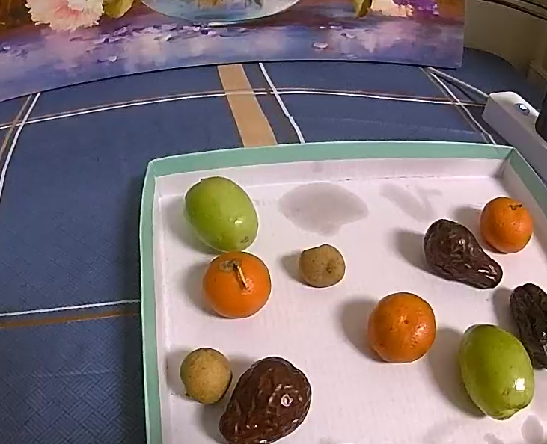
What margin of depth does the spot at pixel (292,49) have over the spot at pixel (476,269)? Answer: 8.5 in
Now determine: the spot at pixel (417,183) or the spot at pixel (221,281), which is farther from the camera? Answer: The spot at pixel (417,183)
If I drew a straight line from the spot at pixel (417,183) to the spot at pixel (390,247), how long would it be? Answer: 3.0 in
